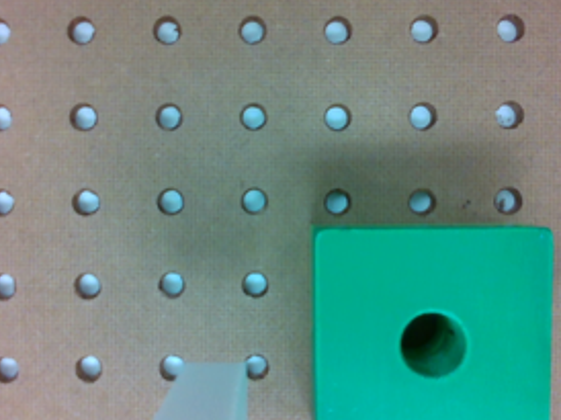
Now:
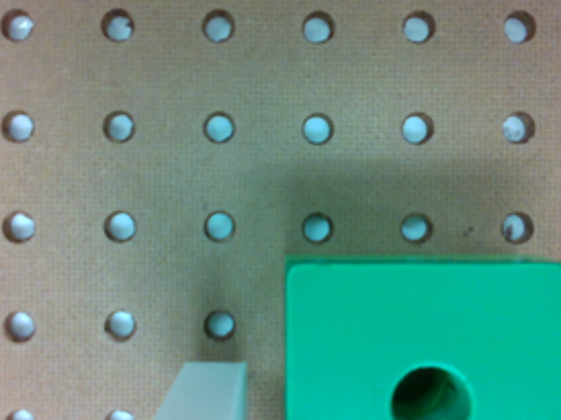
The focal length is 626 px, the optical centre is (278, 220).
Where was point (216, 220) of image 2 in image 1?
[251, 195]
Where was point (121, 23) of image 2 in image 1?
[170, 28]
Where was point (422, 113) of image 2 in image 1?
[427, 103]
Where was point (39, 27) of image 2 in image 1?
[101, 32]
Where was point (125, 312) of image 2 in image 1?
[176, 273]
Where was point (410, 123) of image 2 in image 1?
[416, 112]
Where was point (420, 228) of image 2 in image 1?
[425, 202]
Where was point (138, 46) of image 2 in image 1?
[184, 47]
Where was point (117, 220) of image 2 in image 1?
[168, 196]
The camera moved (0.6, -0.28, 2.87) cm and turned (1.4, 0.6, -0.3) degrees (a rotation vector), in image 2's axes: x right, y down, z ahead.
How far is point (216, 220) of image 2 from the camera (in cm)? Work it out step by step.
Same point in image 1: (251, 195)
Lens distortion: small
With the camera's turn undone = (251, 195) rotated by (-1.4, -0.6, 0.3) degrees = (245, 210)
Disparity in x = 245 - 216 = 29 px
Pixels from centre = 245 - 278 = -33 px
Depth = (focal length * move right - pixels from centre * move ahead) / disparity = (626 * 0.6 - (-33) * 2.87) / 29 = (375.6 - (-94.71)) / 29 = 470.31 / 29 = 16.2 cm
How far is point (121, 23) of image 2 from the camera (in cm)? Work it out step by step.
Same point in image 1: (170, 28)
Lens distortion: small
With the camera's turn undone = (170, 28) rotated by (-1.4, -0.6, 0.3) degrees = (165, 44)
Disparity in x = 165 - 121 = 44 px
Pixels from centre = 165 - 278 = -113 px
Depth = (focal length * move right - pixels from centre * move ahead) / disparity = (626 * 0.6 - (-113) * 2.87) / 44 = (375.6 - (-324.31)) / 44 = 699.91 / 44 = 15.9 cm
